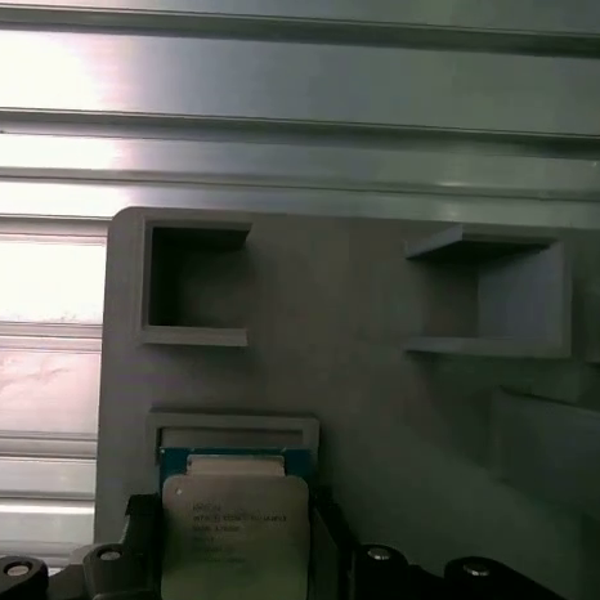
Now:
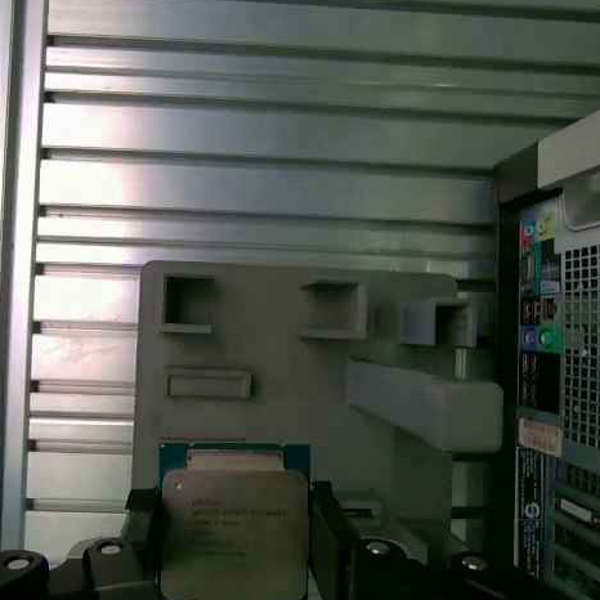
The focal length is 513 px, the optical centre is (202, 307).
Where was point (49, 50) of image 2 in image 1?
out of view
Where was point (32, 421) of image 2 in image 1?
out of view
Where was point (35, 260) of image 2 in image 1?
out of view
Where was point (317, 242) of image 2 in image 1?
[431, 179]
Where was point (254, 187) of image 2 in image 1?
[317, 78]
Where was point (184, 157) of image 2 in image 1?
[191, 26]
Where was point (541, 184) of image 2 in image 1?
out of view
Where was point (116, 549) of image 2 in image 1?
on the gripper
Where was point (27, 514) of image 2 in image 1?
out of view
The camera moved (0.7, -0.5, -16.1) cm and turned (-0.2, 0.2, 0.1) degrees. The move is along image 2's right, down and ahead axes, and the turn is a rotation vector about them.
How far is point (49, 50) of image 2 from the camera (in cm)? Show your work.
Match in image 1: out of view, so can't triangulate
Depth by eye ≈ 35.3 cm
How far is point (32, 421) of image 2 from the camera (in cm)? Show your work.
Match in image 1: out of view, so can't triangulate
Depth by eye ≈ 34.4 cm
